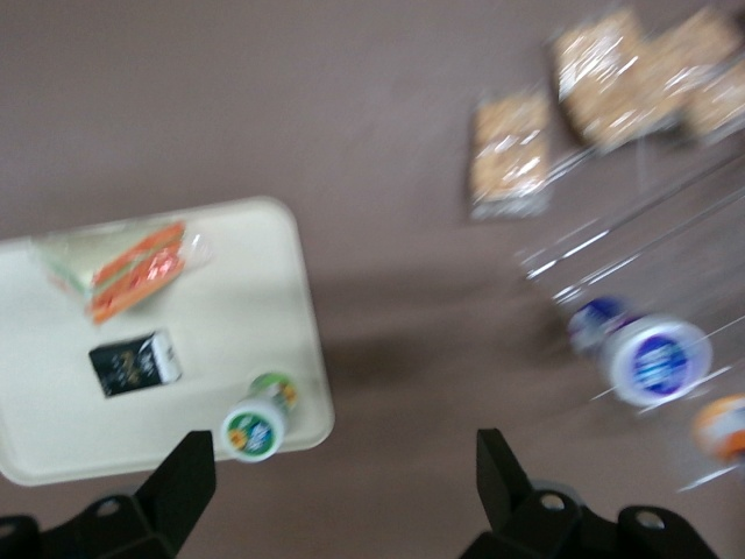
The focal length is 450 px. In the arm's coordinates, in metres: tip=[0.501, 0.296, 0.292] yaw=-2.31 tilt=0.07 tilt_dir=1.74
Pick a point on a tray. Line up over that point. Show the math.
Tray: pixel (236, 315)
Spot straight below the gripper: (382, 278)
Offset right in the image ~ -0.149 m
Offset up in the image ~ -0.034 m
Image right, in the arm's axes = (cos(yaw), sin(yaw)) = (cos(-2.31), sin(-2.31)) = (-0.674, -0.739)
Image up, in the arm's axes = (-sin(yaw), cos(yaw)) = (0.739, -0.674)
Move = offset right * image right + offset up * image up = -0.149 * (-0.674, -0.739) + (-0.034) * (0.739, -0.674) = (0.075, 0.133) m
Goal = tip + move = (0.501, 0.296) + (0.075, 0.133) = (0.576, 0.429) m
Length of the move = sqrt(0.075**2 + 0.133**2) = 0.153 m
Lined up before the move (within 0.02 m)? 0.153 >= 0.02, so no
